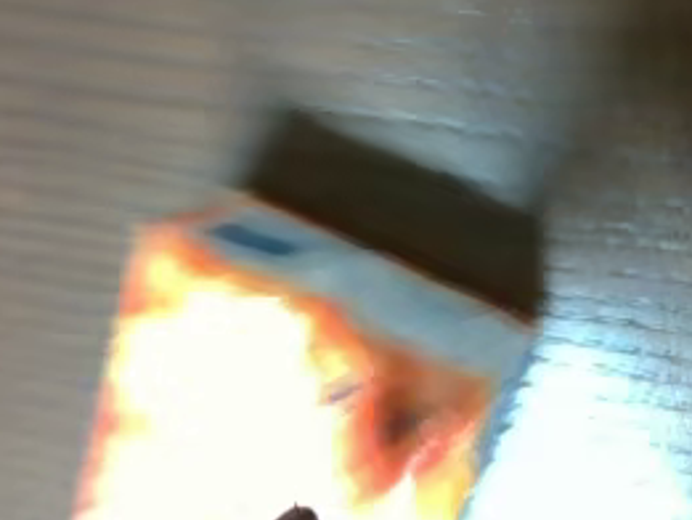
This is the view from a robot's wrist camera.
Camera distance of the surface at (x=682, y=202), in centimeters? about 12 cm
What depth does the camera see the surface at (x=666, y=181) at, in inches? about 5 in
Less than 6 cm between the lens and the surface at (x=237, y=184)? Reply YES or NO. NO
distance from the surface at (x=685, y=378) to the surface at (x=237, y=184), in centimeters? about 8 cm
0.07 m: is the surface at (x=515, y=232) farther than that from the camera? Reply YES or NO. YES
